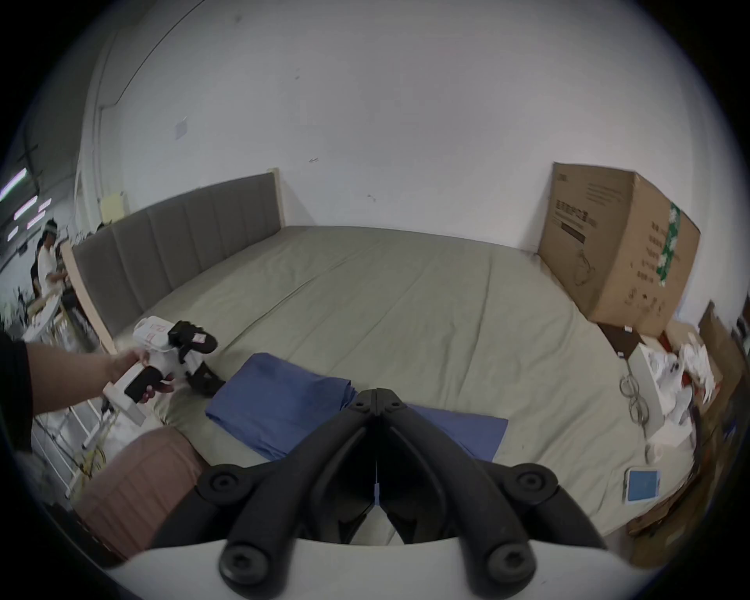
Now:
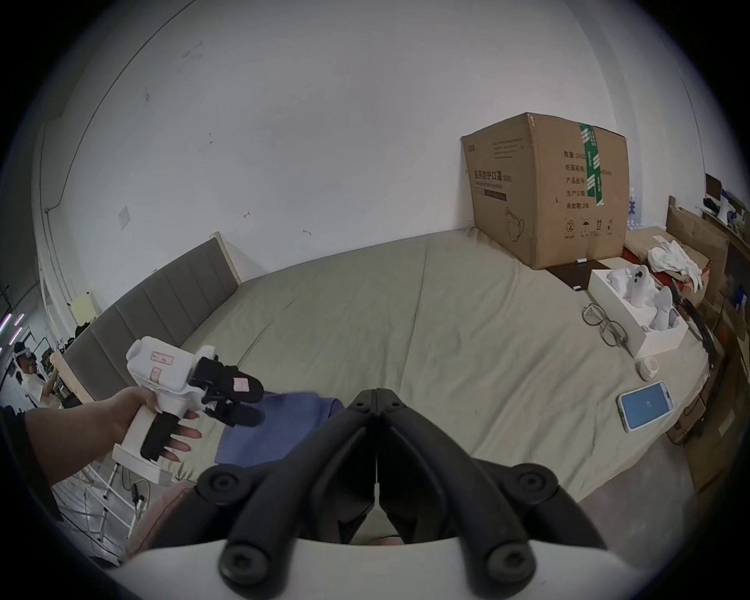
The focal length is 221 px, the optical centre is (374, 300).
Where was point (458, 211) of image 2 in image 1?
[527, 232]
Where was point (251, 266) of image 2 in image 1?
[300, 212]
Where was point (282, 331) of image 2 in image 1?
[328, 292]
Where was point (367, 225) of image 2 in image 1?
[436, 213]
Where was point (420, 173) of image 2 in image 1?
[506, 181]
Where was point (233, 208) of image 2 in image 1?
[302, 148]
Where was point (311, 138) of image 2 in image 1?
[408, 106]
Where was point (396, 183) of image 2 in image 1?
[479, 181]
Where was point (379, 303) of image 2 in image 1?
[441, 298]
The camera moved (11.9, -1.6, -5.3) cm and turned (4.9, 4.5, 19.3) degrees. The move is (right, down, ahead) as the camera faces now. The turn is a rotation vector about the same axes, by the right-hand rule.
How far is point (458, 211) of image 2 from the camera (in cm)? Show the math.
Same point in image 1: (527, 232)
Lens distortion: too large to triangulate
Depth by eye ≈ 109.3 cm
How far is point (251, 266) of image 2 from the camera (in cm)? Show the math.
Same point in image 1: (300, 212)
Lens distortion: too large to triangulate
Depth by eye ≈ 129.5 cm
